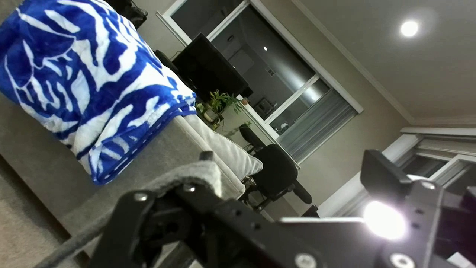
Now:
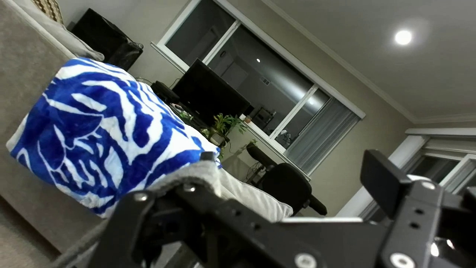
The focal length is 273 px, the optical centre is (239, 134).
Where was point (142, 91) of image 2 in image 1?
[123, 23]
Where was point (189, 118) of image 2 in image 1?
hidden
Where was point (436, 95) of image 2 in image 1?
[436, 94]
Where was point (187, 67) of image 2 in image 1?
[190, 41]
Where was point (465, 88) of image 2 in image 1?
[464, 89]
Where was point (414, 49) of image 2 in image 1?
[419, 42]
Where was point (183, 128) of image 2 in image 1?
[159, 67]
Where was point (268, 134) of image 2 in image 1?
[264, 118]
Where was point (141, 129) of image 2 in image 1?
[113, 56]
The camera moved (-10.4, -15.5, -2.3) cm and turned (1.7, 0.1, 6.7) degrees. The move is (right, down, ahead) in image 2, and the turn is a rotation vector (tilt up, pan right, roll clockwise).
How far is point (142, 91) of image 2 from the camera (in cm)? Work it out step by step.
Same point in image 1: (123, 23)
Lens distortion: small
Without the rotation = (123, 23) rotated by (-1.7, -0.1, -6.7) degrees = (112, 46)
Disparity in y = 46 - 91 = -45 px
Pixels from centre = 46 - 134 = -88 px
Depth = (focal length * move down - pixels from centre * move ahead) / disparity = (273 * (-15.5) - (-88) * (-2.3)) / (-45) = (-4231.5 - 202.4) / (-45) = -4433.9 / (-45) = 98.5 cm
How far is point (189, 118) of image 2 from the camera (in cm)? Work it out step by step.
Same point in image 1: hidden, so can't triangulate
Depth ~ 345.7 cm
